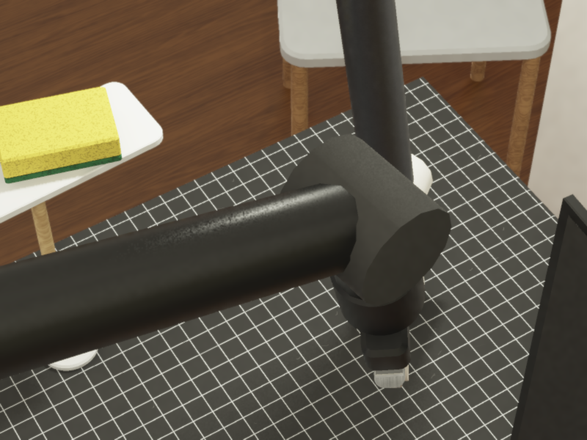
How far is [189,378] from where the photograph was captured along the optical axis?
1.367 meters

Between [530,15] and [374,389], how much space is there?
1.141 meters

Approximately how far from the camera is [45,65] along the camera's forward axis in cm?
292.3

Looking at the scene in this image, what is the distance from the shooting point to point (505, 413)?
1341mm

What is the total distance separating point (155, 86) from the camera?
2.882m

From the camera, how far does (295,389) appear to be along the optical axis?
135.9 cm

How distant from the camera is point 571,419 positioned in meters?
1.063

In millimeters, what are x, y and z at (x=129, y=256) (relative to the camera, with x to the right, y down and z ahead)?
(-87, 19, 756)

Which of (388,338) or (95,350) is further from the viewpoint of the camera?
(95,350)

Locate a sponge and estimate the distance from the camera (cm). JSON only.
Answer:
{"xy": [57, 135], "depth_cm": 116.0}

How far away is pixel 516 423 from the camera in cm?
116.1

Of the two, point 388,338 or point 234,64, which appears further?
point 234,64

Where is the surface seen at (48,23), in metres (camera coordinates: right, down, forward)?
(-0.516, -0.413, 3.002)

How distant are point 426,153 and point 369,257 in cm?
72.4

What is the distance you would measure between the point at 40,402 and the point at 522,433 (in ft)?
1.533

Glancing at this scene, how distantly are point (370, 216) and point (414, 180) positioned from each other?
448 mm

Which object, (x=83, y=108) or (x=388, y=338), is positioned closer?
(x=388, y=338)

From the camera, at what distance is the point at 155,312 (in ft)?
2.498
